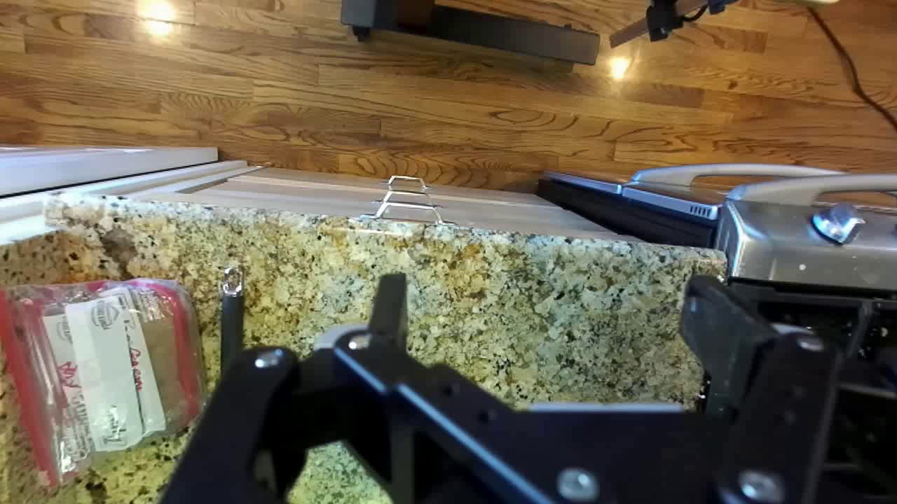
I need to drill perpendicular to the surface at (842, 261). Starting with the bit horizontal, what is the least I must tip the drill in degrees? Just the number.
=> 87
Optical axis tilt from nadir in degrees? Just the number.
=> 16
